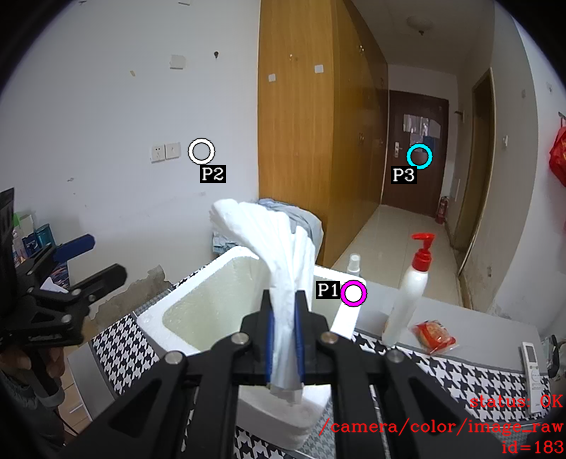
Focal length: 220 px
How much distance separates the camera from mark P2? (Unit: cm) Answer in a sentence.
Seen from the camera, mark P2 lies at a depth of 114 cm.
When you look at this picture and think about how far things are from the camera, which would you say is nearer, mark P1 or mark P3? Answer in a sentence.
Comparing mark P1 with mark P3, the nearer to the camera is mark P1.
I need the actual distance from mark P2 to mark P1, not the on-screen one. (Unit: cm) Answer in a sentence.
Mark P2 and mark P1 are 122 cm apart.
